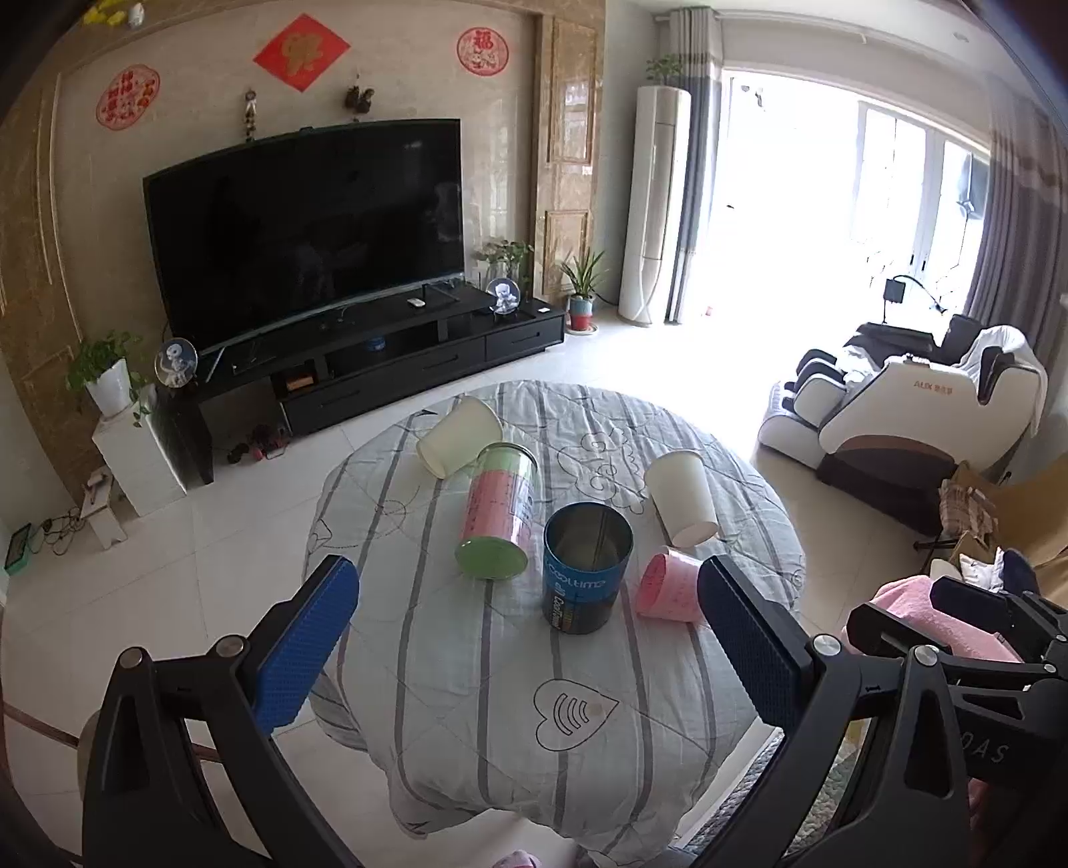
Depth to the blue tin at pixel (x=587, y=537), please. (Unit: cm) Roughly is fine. Around 31 centimetres.
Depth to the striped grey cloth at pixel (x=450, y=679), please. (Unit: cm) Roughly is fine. Around 29 centimetres.
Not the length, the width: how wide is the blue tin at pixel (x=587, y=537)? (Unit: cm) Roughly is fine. Around 6 centimetres.
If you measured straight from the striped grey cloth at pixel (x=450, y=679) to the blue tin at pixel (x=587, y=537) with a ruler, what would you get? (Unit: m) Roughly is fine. Around 0.16 metres.
